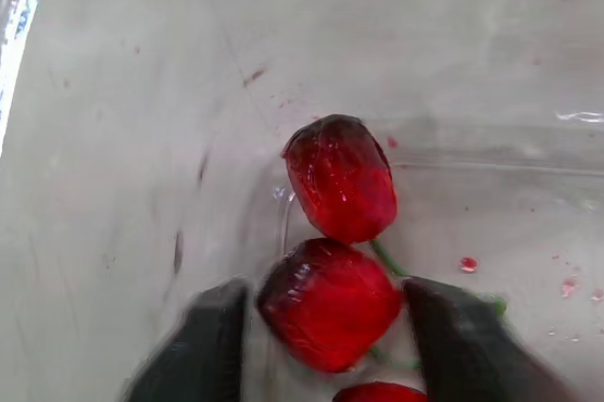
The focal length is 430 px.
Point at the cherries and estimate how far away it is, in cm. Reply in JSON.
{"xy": [328, 302], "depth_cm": 9.1}
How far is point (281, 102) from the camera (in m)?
0.122
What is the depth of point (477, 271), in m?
0.109
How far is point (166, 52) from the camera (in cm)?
12.9
